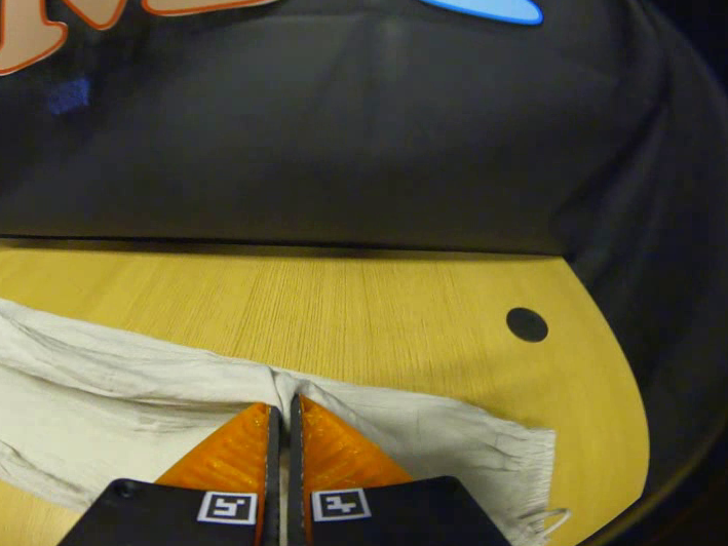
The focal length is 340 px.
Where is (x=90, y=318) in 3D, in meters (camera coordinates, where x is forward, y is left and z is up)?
(0.238, 0.263, -0.056)

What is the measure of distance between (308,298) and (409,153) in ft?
0.616

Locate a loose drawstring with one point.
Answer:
(554,520)

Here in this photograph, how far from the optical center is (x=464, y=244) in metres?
0.405

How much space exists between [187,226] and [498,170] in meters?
0.355

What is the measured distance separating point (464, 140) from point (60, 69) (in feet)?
1.352

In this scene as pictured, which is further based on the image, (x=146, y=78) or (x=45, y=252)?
(x=45, y=252)

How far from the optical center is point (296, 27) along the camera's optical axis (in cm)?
19.7

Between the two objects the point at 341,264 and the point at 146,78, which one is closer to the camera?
the point at 146,78

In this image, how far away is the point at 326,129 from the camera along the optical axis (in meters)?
0.270

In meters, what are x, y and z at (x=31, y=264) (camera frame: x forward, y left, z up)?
(0.273, 0.442, 0.008)

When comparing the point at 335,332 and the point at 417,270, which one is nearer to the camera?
the point at 335,332

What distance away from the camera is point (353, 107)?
260 mm

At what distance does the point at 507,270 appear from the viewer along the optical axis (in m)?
0.400

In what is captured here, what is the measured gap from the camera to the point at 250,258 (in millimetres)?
356

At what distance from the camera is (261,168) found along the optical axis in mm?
287

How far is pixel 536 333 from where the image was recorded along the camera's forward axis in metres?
0.314

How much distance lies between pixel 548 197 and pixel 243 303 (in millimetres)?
383
